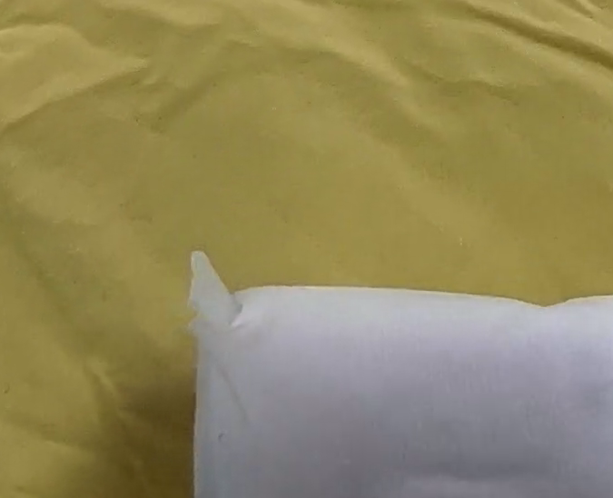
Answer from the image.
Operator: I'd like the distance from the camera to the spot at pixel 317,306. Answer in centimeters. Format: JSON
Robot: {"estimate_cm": 9.1}
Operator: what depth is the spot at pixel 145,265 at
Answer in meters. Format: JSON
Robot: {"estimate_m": 0.132}
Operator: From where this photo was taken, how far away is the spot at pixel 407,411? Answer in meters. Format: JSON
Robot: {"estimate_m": 0.084}
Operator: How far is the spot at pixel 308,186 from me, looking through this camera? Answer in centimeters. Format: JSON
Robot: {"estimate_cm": 12.4}
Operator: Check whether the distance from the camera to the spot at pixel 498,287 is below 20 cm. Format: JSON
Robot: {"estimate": true}
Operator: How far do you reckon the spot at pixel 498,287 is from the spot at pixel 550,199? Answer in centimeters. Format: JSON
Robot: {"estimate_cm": 2.3}
